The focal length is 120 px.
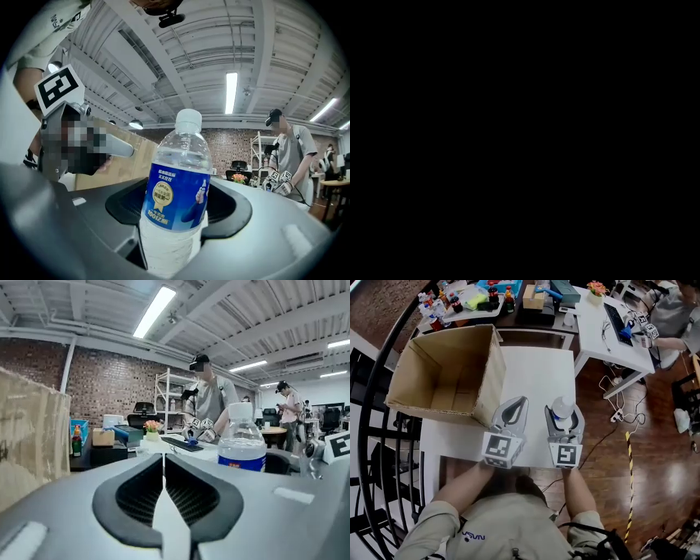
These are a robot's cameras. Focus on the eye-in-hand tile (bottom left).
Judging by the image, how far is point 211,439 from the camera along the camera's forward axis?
1.035 m

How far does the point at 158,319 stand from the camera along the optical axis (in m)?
2.000

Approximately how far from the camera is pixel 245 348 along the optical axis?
309.4 centimetres

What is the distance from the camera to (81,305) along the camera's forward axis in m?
1.193

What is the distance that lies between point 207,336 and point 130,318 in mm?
1950

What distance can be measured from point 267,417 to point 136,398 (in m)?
3.410

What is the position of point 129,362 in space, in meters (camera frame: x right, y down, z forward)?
(-1.103, -1.380, 2.644)

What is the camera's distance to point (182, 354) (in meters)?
2.982

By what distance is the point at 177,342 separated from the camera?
118.12 inches

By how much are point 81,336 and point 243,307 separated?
3.443 metres

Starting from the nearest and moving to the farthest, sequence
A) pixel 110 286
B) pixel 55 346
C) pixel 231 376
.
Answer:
1. pixel 110 286
2. pixel 55 346
3. pixel 231 376

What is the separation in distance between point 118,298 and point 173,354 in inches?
77.73

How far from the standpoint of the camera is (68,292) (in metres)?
0.919

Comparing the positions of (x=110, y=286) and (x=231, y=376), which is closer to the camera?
(x=110, y=286)

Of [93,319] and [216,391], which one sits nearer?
[216,391]

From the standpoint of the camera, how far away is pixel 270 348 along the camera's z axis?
2887mm

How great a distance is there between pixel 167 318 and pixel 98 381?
1.944 m

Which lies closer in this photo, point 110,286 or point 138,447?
point 138,447

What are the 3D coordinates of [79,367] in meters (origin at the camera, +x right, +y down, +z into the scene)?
(-2.039, -1.038, 1.997)

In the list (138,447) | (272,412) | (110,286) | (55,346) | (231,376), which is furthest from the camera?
(231,376)

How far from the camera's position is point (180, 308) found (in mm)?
1688

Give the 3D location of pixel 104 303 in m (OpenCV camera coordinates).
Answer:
(-1.286, -2.088, 1.400)

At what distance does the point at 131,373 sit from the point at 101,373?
72.2cm
